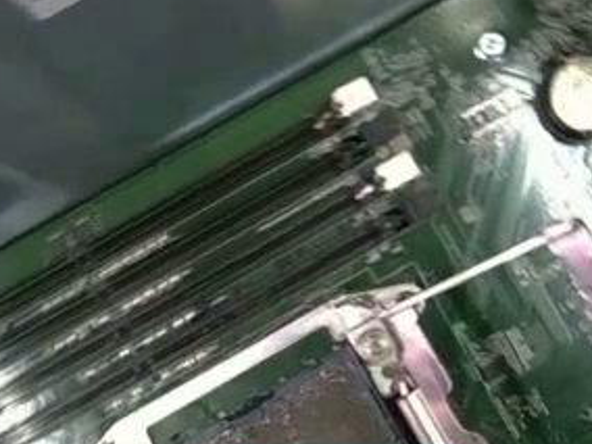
### Checking: how far is the spot at pixel (530, 319) from the spot at pixel (82, 282)? Report lengths in cm.
11.4 centimetres

### Checking: how far is the spot at pixel (515, 176) from the spot at pixel (236, 165)? Report lengths in cm.
7.2 centimetres

### Checking: how far is the spot at pixel (409, 138) from the spot at pixel (588, 176)? Report lengths in cm.
4.7 centimetres

### Depth to the spot at pixel (386, 109), please. Report lengths in cm.
21.5 centimetres

